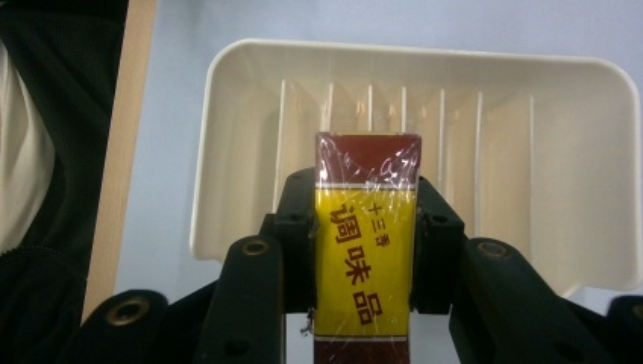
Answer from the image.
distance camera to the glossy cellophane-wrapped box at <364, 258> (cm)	8.2
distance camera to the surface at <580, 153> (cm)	19.8
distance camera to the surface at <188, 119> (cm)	27.8
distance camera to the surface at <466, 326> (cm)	7.0
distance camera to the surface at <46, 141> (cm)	28.7
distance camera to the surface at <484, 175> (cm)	25.1
